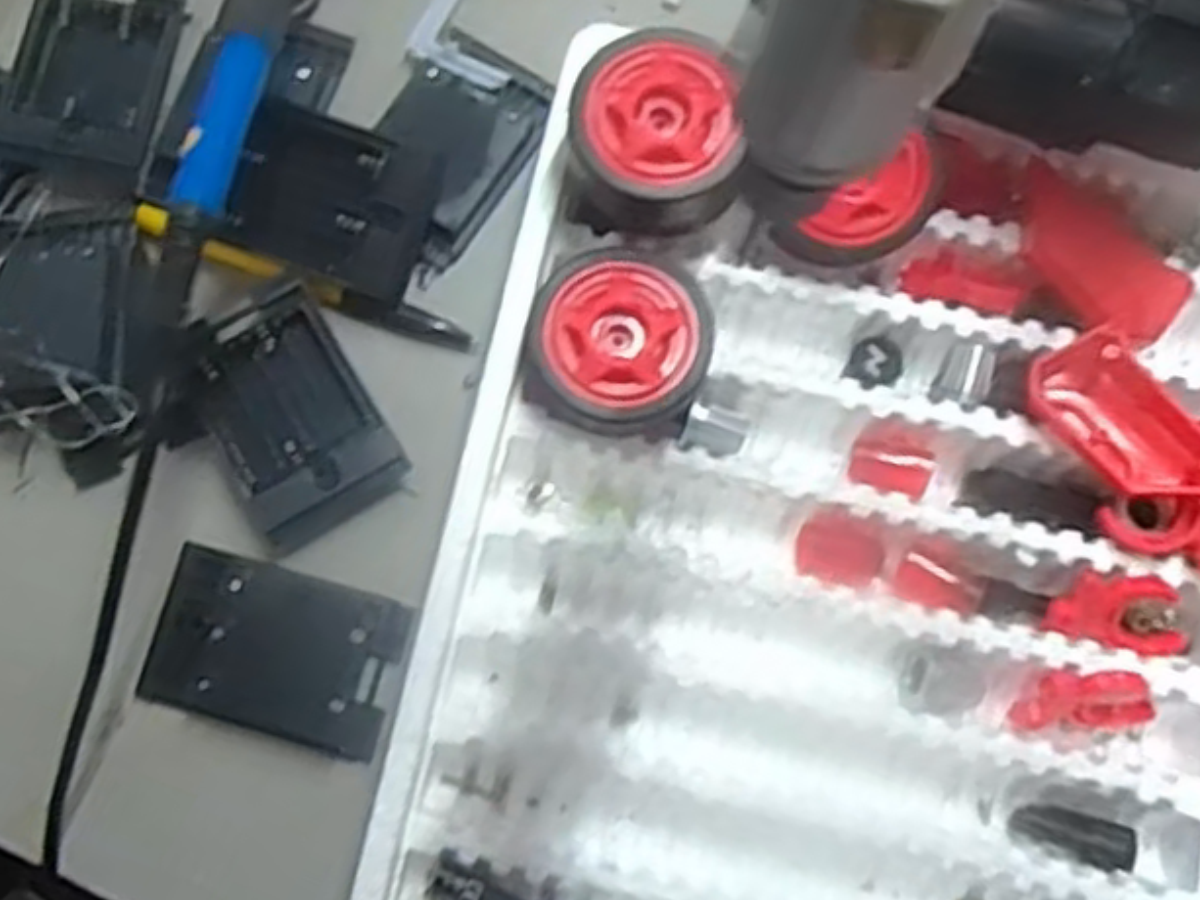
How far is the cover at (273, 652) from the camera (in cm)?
38.7
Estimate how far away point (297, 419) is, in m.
0.396
